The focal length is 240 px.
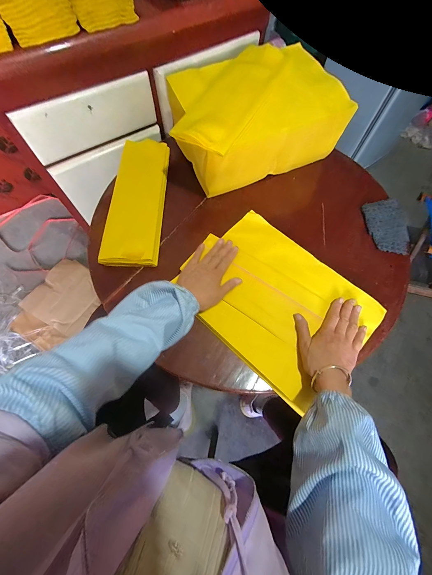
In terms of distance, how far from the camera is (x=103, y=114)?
620 mm

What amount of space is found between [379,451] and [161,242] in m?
0.525

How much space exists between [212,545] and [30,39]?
0.821 m

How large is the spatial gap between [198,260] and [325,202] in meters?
0.396

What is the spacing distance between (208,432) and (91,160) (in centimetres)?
95.6

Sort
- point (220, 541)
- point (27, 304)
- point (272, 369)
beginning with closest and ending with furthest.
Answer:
1. point (220, 541)
2. point (272, 369)
3. point (27, 304)

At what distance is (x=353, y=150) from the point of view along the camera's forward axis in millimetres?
1188

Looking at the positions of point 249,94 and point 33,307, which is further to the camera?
point 33,307

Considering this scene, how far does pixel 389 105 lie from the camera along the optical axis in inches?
39.91

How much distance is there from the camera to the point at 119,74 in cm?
59.6

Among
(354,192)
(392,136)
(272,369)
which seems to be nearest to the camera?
(272,369)

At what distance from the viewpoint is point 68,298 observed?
1.024m

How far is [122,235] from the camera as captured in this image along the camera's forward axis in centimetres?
53.0

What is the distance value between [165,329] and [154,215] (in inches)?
12.12

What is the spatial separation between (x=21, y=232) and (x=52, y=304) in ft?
1.972

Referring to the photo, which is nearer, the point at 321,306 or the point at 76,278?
the point at 321,306

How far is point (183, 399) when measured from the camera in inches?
30.03

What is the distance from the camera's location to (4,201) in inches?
47.30

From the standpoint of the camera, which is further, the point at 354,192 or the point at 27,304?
the point at 27,304

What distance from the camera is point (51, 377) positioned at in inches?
9.23

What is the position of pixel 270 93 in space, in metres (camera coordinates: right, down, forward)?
(0.118, -0.417, 0.518)

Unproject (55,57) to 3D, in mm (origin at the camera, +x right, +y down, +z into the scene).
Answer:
(-329, -473, 497)

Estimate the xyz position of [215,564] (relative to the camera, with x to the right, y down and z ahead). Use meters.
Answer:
(0.000, 0.228, 0.198)
